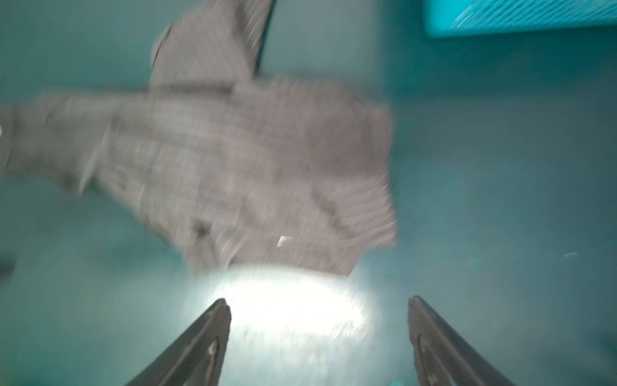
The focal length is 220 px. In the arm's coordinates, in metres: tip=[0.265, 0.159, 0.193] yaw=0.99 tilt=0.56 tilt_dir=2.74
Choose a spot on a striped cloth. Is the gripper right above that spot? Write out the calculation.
Striped cloth: at (174, 150)
Where the gripper would land: (324, 243)
Gap right in the picture ≈ -0.197 m
Gap up in the picture ≈ 0.113 m
Picture right, in the arm's axes = (cos(yaw), sin(yaw)) = (cos(0.99), sin(0.99)) = (0.549, 0.836)
Picture up, in the arm's axes = (-sin(yaw), cos(yaw)) = (-0.836, 0.549)
Move = gap right × picture right + gap up × picture up = -0.197 × (0.549, 0.836) + 0.113 × (-0.836, 0.549) = (-0.203, -0.103) m
New position = tip + move = (0.265, 0.159) + (-0.203, -0.103) = (0.062, 0.056) m
Length of the move = √((-0.203)² + (-0.103)²) = 0.228 m
Lined up (within 0.02 m)? 0.228 ≥ 0.02, so no
